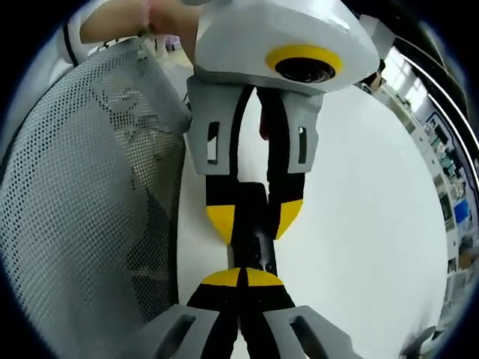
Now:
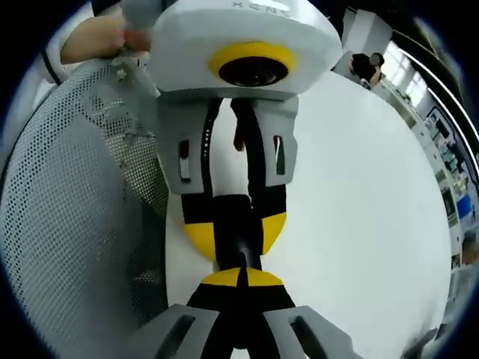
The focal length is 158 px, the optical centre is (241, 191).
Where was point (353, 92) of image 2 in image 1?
[355, 96]
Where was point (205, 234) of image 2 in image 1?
[226, 216]
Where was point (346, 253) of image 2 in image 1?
[351, 245]
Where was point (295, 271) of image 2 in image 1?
[306, 261]
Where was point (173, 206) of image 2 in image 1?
[186, 194]
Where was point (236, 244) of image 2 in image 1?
[252, 228]
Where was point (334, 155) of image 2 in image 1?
[339, 154]
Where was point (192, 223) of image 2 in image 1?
[214, 205]
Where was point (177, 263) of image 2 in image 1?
[189, 252]
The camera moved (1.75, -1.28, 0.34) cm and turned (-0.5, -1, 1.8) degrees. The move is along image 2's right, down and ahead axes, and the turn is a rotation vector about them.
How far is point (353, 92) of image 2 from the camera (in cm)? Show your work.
Match in image 1: (355, 96)
Lens distortion: too large to triangulate
Depth by eye ≈ 41.4 cm
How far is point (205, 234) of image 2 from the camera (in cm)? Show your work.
Match in image 1: (226, 216)
Lens distortion: small
With the camera's turn undone = (226, 216) rotated by (0.5, 1, -1.8) degrees = (230, 215)
Shift in x = 230 - 205 = 25 px
Pixels from centre = 230 - 241 = -11 px
Depth = (focal length * move right - pixels from centre * move ahead) / shift = (158 * 1.75 - (-11) * 0.34) / 25 = (276.5 - (-3.74)) / 25 = 280.24 / 25 = 11.2 cm
